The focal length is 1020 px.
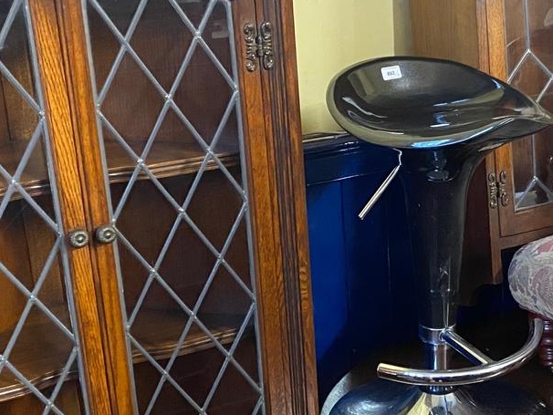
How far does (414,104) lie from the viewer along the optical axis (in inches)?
61.7

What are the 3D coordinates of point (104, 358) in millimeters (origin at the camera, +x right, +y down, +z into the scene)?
(-237, 212, 1456)

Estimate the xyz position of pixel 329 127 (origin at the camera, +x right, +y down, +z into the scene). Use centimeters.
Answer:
(10, -15, 197)

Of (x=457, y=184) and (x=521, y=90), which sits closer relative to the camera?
(x=457, y=184)

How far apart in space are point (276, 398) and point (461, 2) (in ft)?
2.46

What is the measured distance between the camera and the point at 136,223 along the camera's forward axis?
1.45 m

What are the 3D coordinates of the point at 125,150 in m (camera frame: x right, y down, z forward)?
(-0.20, -0.08, 1.42)

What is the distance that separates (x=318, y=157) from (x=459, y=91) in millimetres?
402

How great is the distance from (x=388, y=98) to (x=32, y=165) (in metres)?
0.54

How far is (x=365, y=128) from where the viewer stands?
145 centimetres

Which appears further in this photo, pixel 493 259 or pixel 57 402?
pixel 493 259

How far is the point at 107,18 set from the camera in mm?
1361

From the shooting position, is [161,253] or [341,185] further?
[341,185]

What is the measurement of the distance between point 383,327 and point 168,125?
836mm

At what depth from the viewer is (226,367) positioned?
1559 mm

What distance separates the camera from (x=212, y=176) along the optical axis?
1.47 m

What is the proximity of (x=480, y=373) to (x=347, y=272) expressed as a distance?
0.61m

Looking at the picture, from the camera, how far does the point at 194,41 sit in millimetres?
1414

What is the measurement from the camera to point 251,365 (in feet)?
5.12

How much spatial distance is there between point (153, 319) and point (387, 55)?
0.77 m

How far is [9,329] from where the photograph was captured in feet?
4.66
